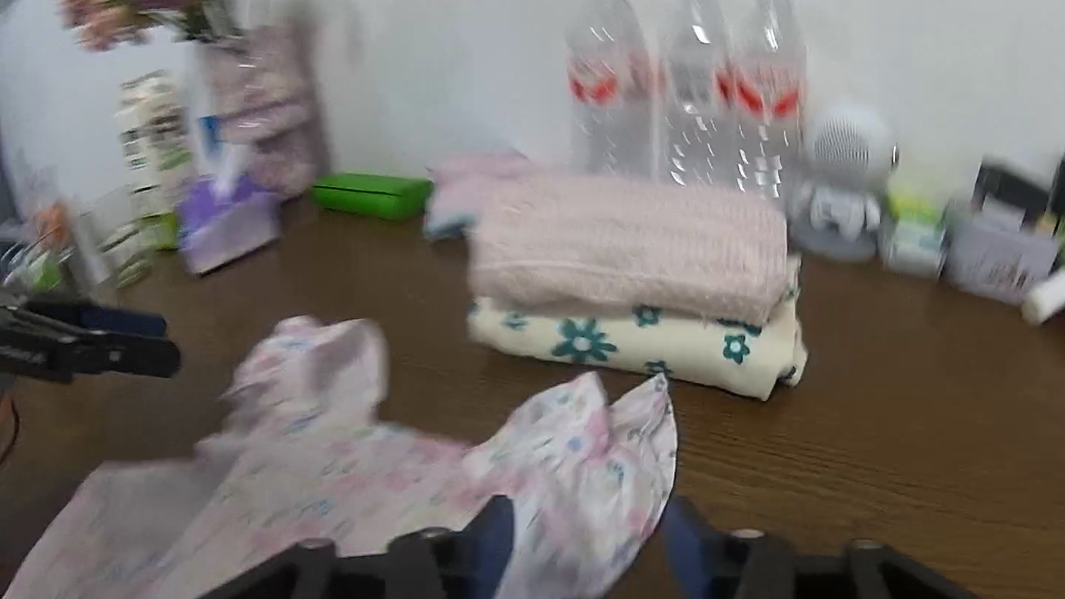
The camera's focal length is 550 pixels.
How much does the pink knit at 556,237 measure along its longest side?
Options: 0.08 meters | 0.16 meters | 0.35 meters
Answer: 0.16 meters
Quick one: depth of the garment at 725,353?
Options: 0.28 meters | 0.45 meters
Answer: 0.28 meters
I'm trying to figure out if the purple tissue box at 220,233 or the pink knit at 556,237 is closer to the camera. Which?
Options: the pink knit | the purple tissue box
Answer: the pink knit
